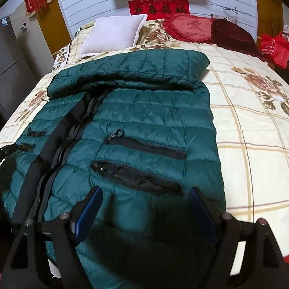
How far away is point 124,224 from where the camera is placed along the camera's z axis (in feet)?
0.372

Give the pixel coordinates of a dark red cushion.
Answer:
(232, 36)

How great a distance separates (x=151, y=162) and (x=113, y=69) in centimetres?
20.5

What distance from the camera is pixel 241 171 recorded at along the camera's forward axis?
0.485 feet

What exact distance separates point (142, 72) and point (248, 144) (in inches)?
8.82

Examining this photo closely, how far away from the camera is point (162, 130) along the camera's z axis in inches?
7.17

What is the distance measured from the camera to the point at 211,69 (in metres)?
0.345

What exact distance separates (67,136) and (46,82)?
0.675 metres

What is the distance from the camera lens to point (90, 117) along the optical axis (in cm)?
22.7

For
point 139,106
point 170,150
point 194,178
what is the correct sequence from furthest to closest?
1. point 139,106
2. point 170,150
3. point 194,178

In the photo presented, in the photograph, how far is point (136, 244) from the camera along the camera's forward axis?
0.099m

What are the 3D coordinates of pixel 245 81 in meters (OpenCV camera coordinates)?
(0.294, -0.188, 0.287)

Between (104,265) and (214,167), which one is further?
(214,167)

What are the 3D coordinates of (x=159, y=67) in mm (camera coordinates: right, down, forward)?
(29, -155, 241)

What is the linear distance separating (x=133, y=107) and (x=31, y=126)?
0.291 m

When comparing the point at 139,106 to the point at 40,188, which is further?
the point at 139,106

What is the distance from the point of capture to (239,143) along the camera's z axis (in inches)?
6.81

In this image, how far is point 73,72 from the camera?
322 millimetres
